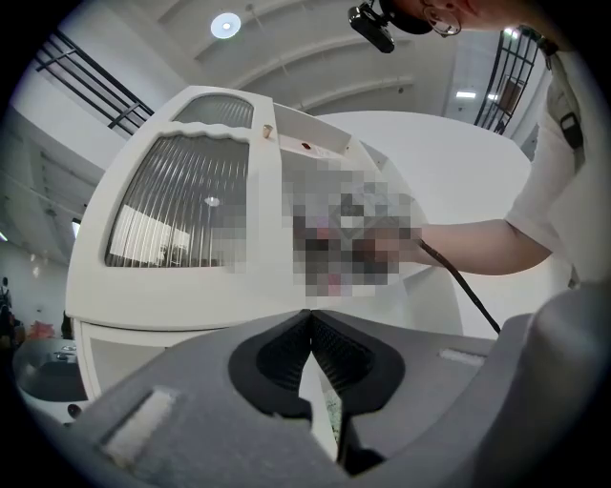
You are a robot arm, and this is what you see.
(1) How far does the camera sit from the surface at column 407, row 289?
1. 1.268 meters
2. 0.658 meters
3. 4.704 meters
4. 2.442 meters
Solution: 2
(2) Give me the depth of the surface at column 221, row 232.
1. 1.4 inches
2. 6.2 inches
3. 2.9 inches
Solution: 2
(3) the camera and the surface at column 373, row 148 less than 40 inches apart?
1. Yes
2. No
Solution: 1
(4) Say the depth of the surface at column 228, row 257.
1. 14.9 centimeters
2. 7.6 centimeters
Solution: 1
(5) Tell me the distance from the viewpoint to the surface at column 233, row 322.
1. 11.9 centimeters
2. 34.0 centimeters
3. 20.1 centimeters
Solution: 1
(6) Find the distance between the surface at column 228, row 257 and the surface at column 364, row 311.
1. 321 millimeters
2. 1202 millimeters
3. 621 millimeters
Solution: 3
